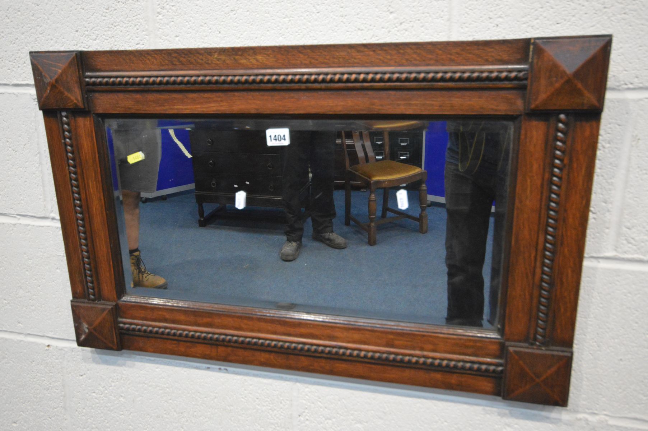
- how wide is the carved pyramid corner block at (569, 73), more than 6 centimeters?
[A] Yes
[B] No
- A
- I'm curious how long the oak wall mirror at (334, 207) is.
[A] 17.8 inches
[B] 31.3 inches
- B
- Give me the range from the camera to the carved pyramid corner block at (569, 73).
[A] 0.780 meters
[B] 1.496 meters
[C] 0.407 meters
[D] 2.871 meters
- A
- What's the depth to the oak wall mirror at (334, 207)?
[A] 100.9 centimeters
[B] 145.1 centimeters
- A
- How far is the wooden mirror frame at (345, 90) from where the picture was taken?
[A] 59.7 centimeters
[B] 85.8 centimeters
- B
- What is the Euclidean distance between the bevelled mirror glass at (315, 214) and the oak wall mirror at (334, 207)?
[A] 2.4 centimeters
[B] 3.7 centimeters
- B
